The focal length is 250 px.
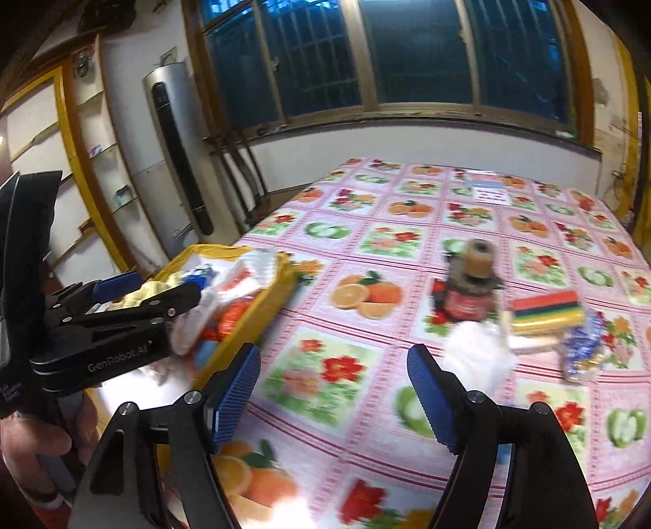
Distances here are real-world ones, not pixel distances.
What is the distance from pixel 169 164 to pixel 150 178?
268mm

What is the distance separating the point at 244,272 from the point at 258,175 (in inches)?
54.82

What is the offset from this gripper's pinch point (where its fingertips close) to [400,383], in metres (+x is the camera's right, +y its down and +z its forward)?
(0.061, 0.058, 0.080)

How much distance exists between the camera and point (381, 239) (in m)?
0.397

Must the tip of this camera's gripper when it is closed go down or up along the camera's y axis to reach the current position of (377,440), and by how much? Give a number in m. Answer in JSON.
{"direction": "down", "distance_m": 0.093}

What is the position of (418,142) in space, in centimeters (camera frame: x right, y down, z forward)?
(47.1, -75.2, 116.3)

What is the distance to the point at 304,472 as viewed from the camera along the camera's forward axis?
0.156m

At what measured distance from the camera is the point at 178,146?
4.495ft

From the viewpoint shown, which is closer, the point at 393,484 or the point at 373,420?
the point at 393,484

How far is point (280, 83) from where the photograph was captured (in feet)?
4.330

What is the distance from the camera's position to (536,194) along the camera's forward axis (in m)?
0.444

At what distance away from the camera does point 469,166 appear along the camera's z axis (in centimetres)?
111.1

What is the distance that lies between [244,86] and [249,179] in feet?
2.996

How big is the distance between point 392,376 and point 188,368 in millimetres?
221

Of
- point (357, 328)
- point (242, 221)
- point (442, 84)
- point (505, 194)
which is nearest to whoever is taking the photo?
point (357, 328)

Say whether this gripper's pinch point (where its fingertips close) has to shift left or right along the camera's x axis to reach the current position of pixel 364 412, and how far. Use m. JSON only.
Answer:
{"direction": "right", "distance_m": 0.027}

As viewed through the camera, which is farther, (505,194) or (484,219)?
(505,194)

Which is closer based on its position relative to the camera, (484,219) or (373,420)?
(373,420)

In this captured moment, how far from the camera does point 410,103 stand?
44.38 inches

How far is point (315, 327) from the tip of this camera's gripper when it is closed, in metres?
0.155

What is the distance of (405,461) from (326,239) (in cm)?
34.8

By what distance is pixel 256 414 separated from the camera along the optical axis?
8.02 inches

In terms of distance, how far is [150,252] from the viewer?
168.6 centimetres

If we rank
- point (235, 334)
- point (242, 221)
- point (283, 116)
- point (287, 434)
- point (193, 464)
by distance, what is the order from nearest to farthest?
1. point (193, 464)
2. point (287, 434)
3. point (235, 334)
4. point (283, 116)
5. point (242, 221)

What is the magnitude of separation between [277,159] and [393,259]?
5.240ft

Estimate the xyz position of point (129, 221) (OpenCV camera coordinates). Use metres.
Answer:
(-1.593, -0.462, 1.448)

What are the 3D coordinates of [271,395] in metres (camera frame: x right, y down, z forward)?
(-0.059, 0.111, 0.220)
